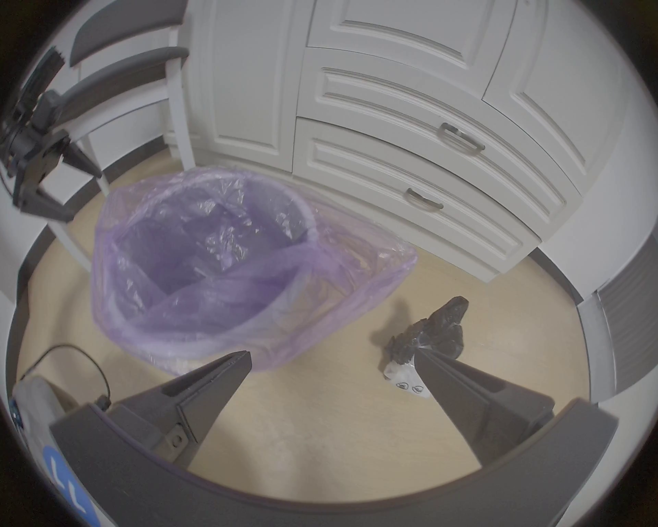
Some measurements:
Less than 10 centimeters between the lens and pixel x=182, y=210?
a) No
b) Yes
a

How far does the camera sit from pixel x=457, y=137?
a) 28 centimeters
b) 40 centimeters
a

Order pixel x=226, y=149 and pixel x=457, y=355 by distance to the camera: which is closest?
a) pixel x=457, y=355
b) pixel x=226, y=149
a

